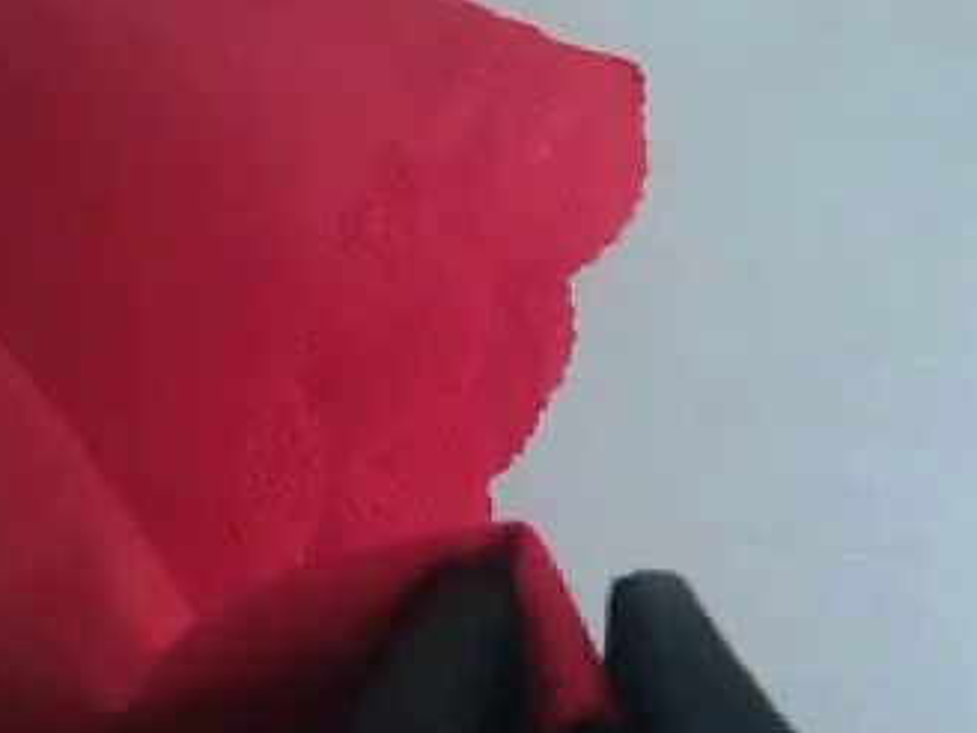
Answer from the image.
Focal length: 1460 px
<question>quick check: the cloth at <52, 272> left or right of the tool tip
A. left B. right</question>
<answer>A</answer>
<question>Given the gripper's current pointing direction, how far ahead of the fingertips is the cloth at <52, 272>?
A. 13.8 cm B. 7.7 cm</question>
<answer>B</answer>
